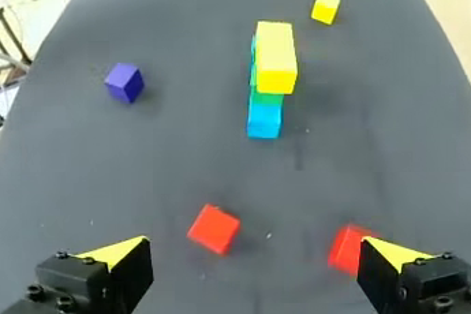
What vertical direction in the picture is the yellow cube at column 276, row 47 from the red cube at column 212, row 231, up or down? Up
Imagine someone sliding the yellow cube at column 276, row 47 over to the purple cube at column 124, row 82. Right or left, in the image? Left
Check this for me: is the red cube at column 212, row 231 wider than 0.53 inches? Yep
in the image, relative to the purple cube at column 124, row 82, is the red cube at column 212, row 231 left or right? Right
